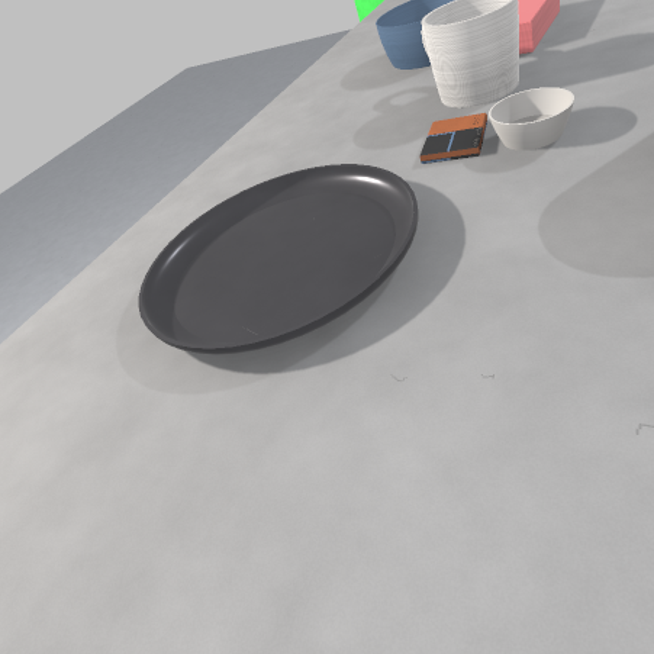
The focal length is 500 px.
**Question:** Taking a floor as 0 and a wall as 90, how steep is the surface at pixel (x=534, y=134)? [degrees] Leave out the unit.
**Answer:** 71

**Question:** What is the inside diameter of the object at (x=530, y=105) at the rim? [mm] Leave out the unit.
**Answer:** 49

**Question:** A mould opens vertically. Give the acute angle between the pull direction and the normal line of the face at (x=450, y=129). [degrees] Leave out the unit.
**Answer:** 0

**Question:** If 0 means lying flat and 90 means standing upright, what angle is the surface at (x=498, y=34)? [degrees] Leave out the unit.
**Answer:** 88

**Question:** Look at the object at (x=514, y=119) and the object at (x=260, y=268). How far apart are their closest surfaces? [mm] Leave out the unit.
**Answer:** 70

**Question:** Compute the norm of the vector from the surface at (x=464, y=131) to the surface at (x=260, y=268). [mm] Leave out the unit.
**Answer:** 174

